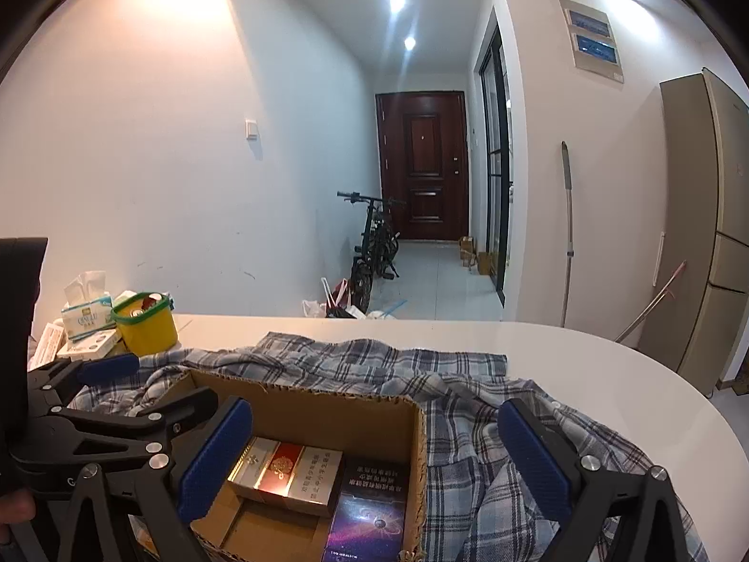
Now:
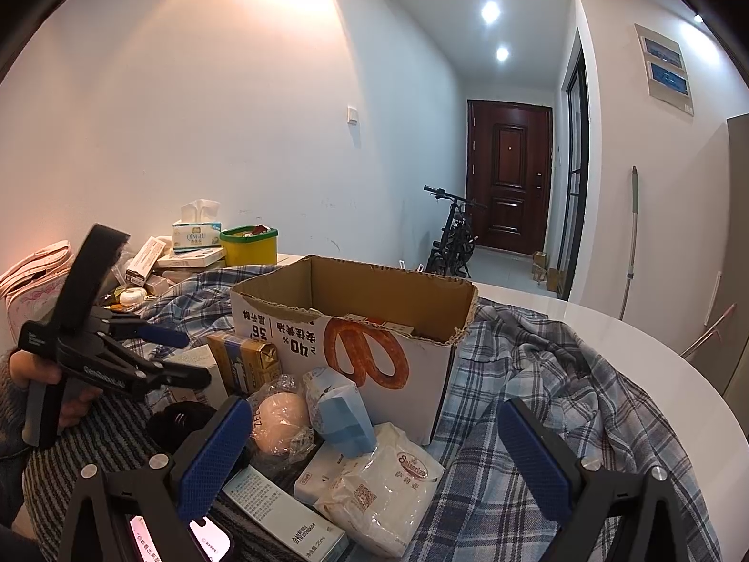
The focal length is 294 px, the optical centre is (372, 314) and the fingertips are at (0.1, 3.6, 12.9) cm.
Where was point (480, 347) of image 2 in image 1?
[432, 441]
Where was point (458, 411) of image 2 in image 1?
[421, 555]
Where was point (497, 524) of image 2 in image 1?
out of view
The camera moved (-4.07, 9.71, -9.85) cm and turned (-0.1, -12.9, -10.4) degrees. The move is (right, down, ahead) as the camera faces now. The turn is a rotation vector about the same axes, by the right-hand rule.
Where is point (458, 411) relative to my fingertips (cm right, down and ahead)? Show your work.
Same point in image 1: (421, 555)
Lens distortion: too large to triangulate
Depth by eye: about 25.3 cm
Right of the camera: about 7.9 cm
Down from the camera: about 8.9 cm
Offset = (right, down, depth) - fingertips = (7.9, 8.9, 25.3) - (0.1, 3.6, 12.9) = (7.8, 5.3, 12.4) cm
Between the fingers? no
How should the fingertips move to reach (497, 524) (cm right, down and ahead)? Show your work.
Same point in image 1: out of view, so can't triangulate
Depth by eye: about 14.3 cm
Right of the camera: about 8.2 cm
Down from the camera: about 13.7 cm
Offset = (right, down, depth) - fingertips = (8.2, 13.7, 14.3) - (0.1, 3.6, 12.9) = (8.1, 10.1, 1.4) cm
Between the fingers? no
